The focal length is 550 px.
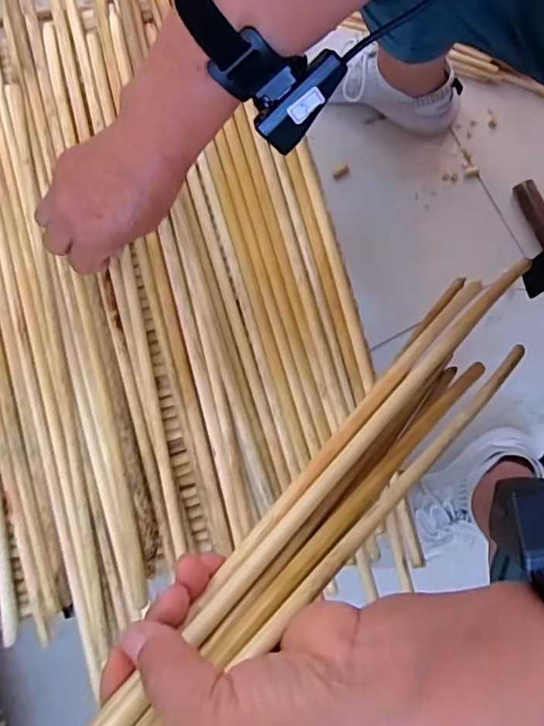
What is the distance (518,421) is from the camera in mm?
693

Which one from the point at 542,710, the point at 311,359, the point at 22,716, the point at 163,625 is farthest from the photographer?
the point at 22,716

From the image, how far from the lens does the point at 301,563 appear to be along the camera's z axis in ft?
0.948

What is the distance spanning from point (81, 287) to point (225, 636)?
0.939 feet

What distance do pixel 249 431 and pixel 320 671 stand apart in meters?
0.222

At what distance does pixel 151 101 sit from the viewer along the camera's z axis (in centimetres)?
31.4

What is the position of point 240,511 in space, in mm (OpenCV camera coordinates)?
(-18, 101, 424)

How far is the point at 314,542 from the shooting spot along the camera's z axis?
0.975 ft

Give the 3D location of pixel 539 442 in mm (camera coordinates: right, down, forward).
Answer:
(349, 97, 690)

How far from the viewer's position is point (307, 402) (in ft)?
1.409

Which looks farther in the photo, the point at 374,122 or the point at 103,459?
the point at 374,122

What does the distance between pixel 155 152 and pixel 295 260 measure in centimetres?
14.4

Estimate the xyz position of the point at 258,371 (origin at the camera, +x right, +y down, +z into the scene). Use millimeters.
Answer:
(-7, 1, 437)

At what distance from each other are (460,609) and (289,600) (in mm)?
80

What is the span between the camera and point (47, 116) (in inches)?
17.78

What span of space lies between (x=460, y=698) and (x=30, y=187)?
443 millimetres

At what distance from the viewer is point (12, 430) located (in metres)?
0.459

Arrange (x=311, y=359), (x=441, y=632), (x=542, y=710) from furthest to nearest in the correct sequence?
1. (x=311, y=359)
2. (x=441, y=632)
3. (x=542, y=710)

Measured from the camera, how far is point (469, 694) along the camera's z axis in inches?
8.24

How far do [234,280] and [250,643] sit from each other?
26.0 centimetres

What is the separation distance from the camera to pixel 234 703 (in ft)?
0.715

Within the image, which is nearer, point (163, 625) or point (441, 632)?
point (441, 632)

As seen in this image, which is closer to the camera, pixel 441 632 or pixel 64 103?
pixel 441 632
